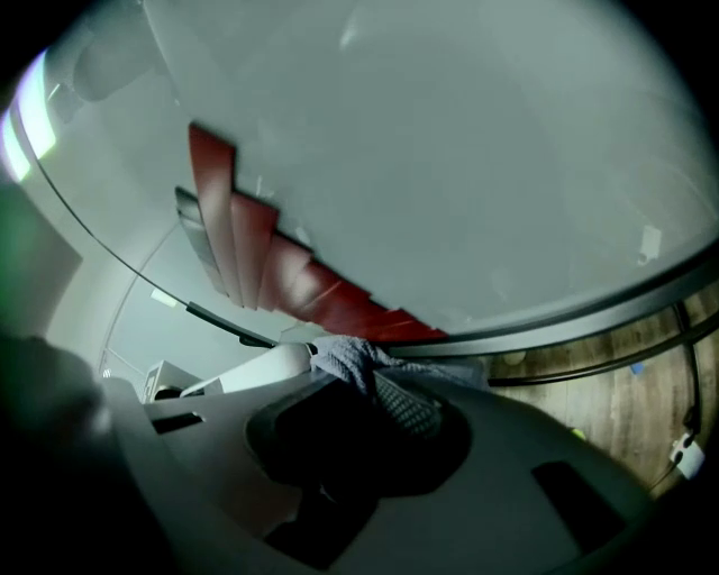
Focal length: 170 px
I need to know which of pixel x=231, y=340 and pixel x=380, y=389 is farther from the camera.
Pixel x=231, y=340
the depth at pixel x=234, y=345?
1.22m
